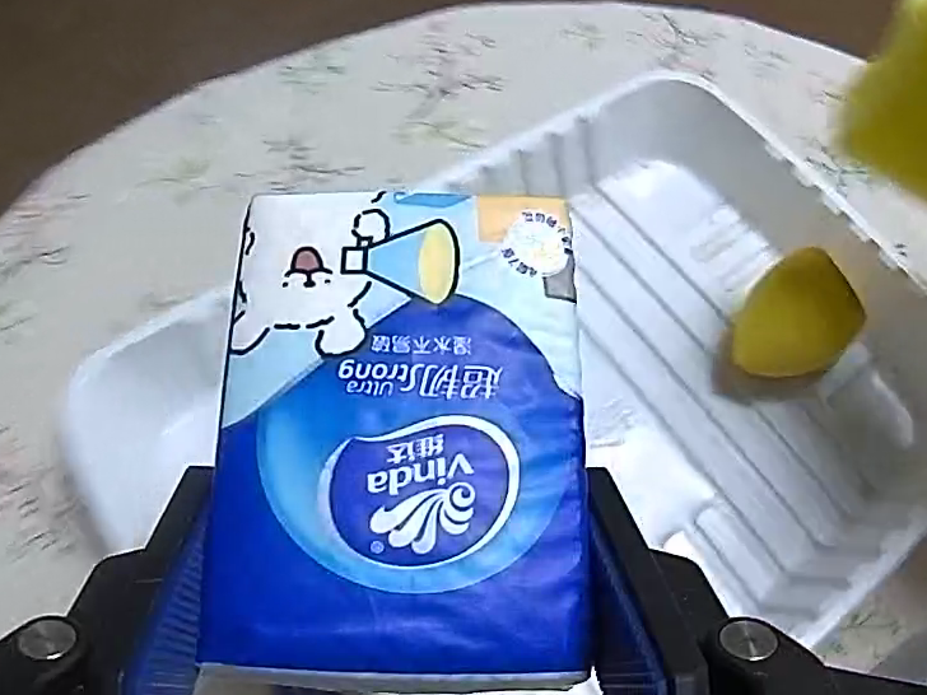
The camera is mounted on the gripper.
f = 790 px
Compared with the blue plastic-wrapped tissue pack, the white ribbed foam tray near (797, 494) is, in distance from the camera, farther.
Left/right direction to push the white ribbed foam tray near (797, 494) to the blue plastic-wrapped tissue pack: left.
